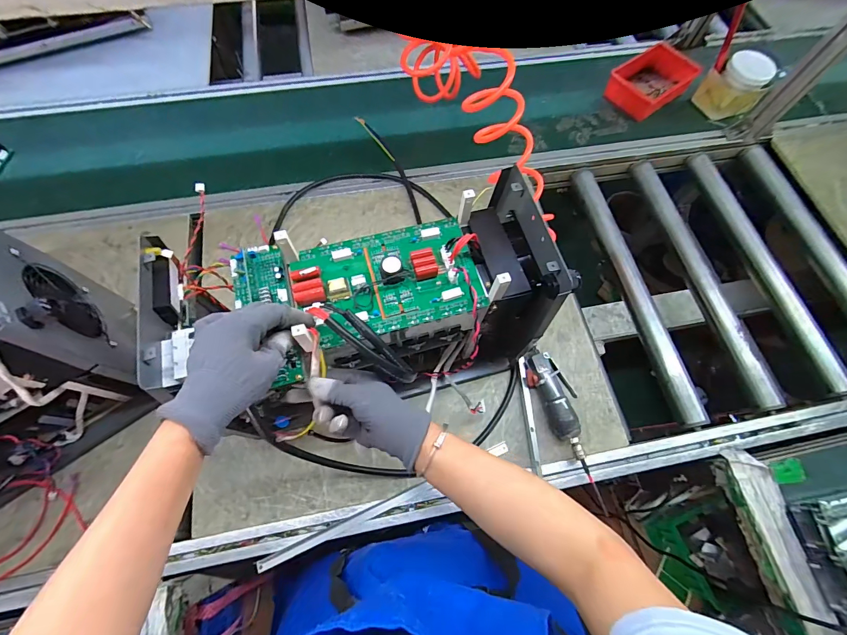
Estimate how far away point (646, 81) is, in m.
0.905
